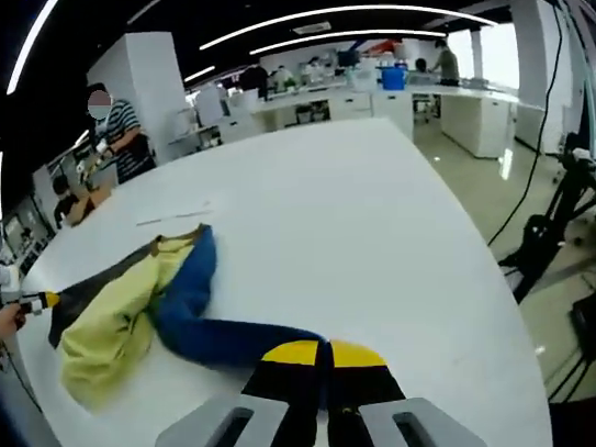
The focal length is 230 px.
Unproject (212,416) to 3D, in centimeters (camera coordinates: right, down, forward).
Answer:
(-2.6, 5.4, 4.6)

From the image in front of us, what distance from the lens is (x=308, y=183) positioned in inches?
17.91

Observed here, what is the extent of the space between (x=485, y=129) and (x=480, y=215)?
1.234 meters

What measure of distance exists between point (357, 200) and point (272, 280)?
19.0 centimetres

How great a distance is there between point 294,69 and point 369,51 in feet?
5.754

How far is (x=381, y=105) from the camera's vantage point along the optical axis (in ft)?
6.209

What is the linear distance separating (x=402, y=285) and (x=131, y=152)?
1788mm

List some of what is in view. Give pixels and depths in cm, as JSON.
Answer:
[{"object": "garment", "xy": [133, 299], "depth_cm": 26.8}]

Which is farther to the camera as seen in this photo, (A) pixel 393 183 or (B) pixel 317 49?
(B) pixel 317 49

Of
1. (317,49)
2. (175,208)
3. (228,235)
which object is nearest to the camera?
(228,235)

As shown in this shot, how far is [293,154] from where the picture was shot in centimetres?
63.1

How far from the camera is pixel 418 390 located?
12.7cm

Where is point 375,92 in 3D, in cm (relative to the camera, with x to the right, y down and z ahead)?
(69.1, -122.3, 182.7)

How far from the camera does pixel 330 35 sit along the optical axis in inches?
158.67

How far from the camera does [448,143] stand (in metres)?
2.406

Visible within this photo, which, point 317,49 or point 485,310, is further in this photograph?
point 317,49

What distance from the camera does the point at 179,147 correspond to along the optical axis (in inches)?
105.62

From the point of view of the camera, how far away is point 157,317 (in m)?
0.229
